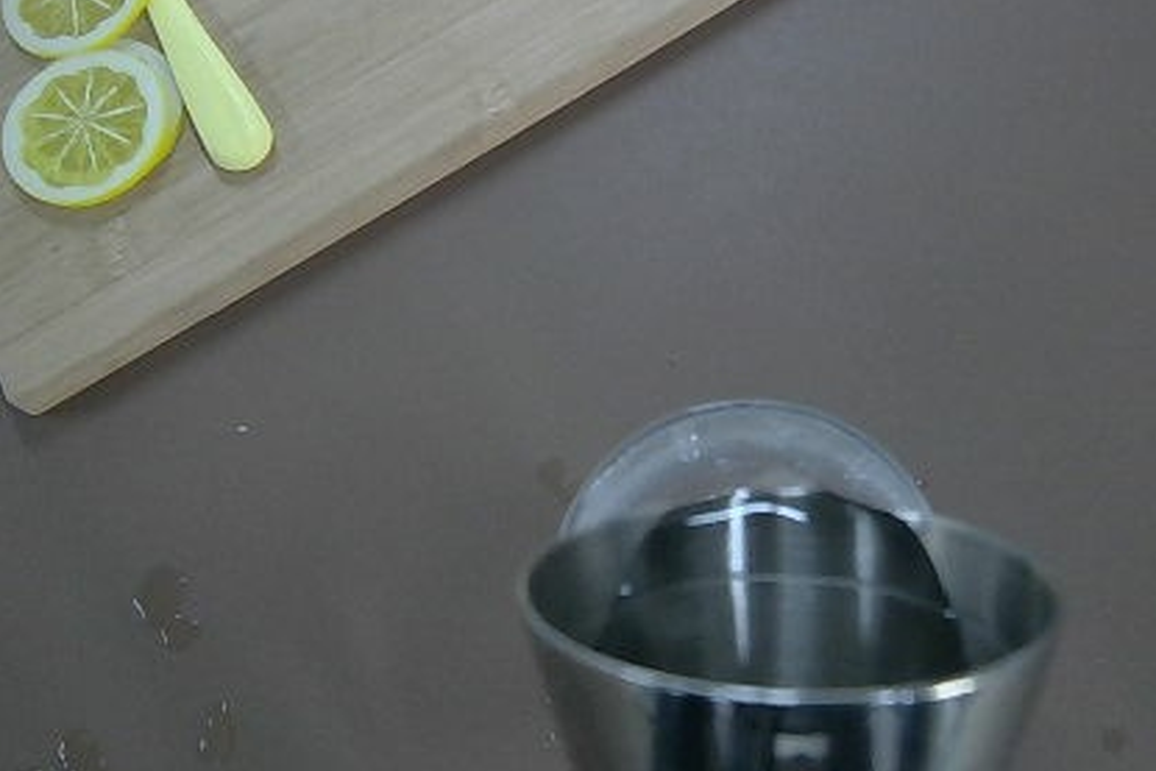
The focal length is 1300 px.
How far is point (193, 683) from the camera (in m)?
0.397
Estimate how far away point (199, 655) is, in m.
0.399
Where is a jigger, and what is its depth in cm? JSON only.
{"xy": [781, 725], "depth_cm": 19.0}
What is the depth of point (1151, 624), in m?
0.380
